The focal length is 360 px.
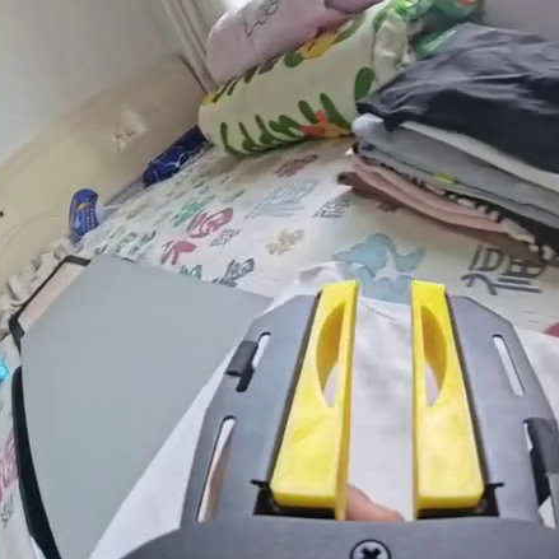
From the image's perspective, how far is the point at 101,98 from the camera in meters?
3.785

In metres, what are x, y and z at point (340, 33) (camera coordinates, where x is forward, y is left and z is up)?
(1.512, -0.232, 1.215)

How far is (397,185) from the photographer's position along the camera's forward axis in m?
1.005

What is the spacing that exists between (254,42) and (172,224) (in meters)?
1.259

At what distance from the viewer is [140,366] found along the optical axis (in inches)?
41.80

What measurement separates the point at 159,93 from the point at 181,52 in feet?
2.022

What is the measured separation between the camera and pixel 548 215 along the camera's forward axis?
0.601 meters

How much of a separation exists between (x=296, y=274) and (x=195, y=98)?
4270 millimetres

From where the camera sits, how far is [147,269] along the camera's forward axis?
1.724 m

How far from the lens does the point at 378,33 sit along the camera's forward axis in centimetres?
132.3

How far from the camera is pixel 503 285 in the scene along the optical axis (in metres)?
0.653

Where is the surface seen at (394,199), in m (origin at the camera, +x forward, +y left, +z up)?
(1.090, -0.361, 0.262)

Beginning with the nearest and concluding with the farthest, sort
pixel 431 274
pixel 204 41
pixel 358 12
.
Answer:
pixel 431 274 → pixel 358 12 → pixel 204 41

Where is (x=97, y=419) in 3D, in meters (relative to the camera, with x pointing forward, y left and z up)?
(0.990, 0.568, -0.406)

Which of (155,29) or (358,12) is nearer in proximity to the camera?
(358,12)

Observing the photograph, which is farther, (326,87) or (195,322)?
(326,87)

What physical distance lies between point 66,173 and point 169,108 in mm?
1492

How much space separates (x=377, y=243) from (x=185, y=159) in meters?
3.210

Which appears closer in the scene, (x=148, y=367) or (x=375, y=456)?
(x=375, y=456)

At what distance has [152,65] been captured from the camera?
4.038 m

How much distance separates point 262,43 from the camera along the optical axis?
1995mm

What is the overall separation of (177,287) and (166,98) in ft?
12.570

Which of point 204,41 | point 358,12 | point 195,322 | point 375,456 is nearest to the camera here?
point 375,456
